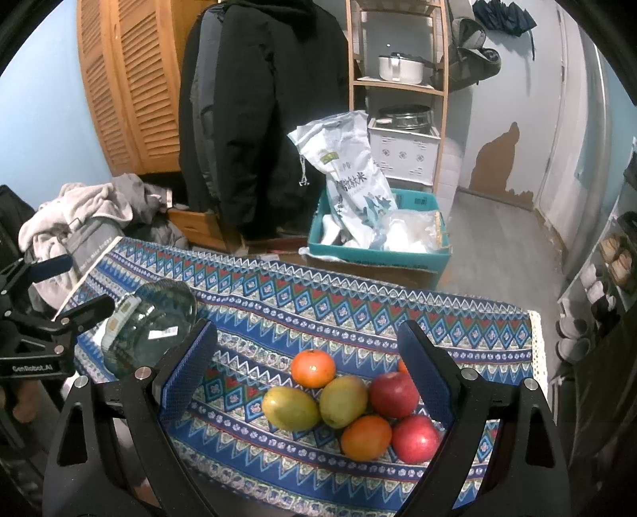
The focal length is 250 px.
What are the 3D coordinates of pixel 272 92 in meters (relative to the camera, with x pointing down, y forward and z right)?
(-0.415, 0.513, -0.091)

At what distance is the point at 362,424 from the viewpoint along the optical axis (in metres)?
0.24

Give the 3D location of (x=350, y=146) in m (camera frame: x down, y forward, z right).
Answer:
(-0.288, 0.590, 0.109)

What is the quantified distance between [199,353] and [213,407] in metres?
0.28

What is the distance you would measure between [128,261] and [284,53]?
2.305ft

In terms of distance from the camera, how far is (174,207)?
1031 mm

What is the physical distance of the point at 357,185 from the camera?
2.016ft

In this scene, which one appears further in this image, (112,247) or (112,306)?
(112,247)

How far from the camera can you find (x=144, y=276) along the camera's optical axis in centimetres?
52.8

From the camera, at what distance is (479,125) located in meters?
1.05

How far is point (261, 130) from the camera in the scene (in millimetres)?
558

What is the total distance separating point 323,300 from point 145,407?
39.1cm

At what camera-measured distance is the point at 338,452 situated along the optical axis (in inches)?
9.97

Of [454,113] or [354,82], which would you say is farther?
[454,113]

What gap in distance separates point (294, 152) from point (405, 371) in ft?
1.89

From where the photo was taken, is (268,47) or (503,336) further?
(268,47)

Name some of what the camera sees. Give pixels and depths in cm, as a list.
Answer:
- desk [358, 306]: 41.7 cm

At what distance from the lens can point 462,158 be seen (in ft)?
2.83
